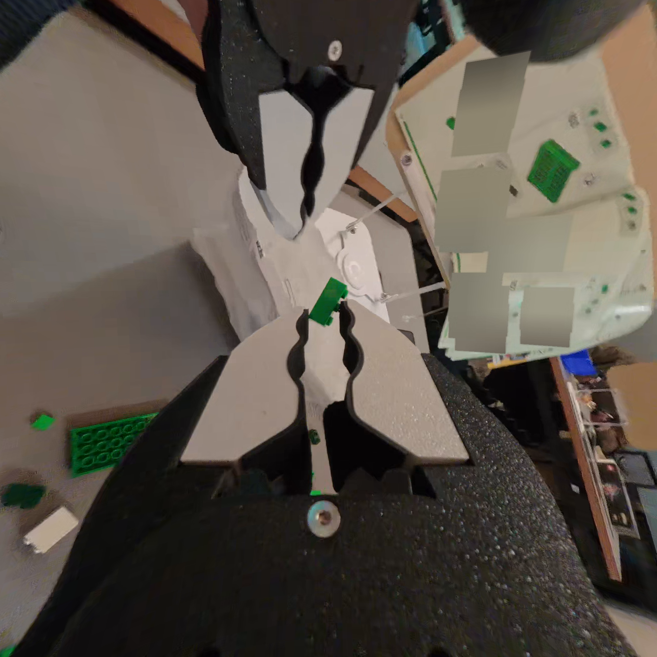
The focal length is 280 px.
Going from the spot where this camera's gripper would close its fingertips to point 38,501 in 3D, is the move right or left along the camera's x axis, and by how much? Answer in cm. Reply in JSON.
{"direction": "left", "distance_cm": 18.1}

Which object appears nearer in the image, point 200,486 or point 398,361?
point 200,486

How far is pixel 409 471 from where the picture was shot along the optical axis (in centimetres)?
6.3

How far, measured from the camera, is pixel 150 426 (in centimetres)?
7.1

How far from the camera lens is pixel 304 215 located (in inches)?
6.81

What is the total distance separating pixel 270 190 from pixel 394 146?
0.896 feet

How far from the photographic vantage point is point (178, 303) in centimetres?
26.7

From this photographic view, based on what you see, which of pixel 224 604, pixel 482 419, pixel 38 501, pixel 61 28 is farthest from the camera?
pixel 61 28

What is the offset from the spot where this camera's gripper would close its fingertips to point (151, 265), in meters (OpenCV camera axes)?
(-0.164, -0.049, 0.113)

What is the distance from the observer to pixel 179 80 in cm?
32.4

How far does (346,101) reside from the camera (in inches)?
5.08

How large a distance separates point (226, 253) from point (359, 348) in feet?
0.783

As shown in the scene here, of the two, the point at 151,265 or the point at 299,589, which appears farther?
the point at 151,265

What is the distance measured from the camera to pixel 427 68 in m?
0.304

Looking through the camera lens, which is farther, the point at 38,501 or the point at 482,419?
the point at 38,501

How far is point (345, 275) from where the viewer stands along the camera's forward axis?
0.452m

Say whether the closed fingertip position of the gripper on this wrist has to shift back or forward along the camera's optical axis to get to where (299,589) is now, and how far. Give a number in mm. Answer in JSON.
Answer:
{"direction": "back", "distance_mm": 102}

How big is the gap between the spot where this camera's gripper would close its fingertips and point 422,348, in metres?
0.516

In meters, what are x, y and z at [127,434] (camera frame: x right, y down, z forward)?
(-0.156, 0.082, 0.214)

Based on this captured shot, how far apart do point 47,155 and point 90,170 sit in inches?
1.03

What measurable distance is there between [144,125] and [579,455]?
1757 millimetres

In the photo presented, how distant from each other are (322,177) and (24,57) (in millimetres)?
287

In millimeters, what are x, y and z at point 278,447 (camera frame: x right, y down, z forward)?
(-12, 29, 68)

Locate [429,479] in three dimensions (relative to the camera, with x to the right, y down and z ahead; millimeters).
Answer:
(22, 33, 59)

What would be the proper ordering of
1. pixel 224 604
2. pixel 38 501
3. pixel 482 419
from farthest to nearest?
1. pixel 38 501
2. pixel 482 419
3. pixel 224 604

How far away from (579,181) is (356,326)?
350 mm

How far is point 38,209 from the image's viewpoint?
21.0cm
